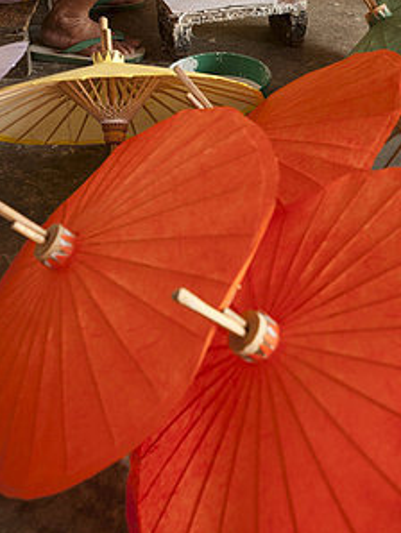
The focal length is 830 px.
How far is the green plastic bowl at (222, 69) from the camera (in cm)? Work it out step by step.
Edge pixels: (178, 60), (270, 86)
Physical span ≈ 26.4 cm
Apparent span = √((270 - 178)² + (86 - 60)²) = 96 px
Depth = focal length × physical span / apparent span = 830 × 26.4 / 96 = 228.2 cm
